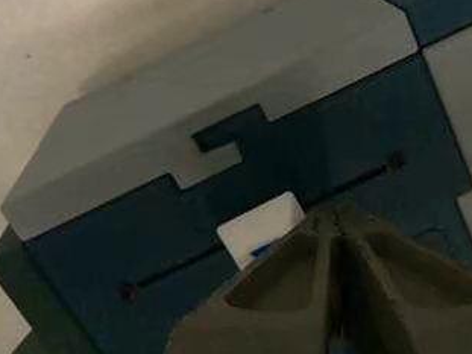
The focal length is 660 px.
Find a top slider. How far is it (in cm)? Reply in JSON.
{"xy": [261, 227], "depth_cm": 14.9}
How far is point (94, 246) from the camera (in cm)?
14.8
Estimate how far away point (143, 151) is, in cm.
14.3
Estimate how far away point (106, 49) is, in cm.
22.0
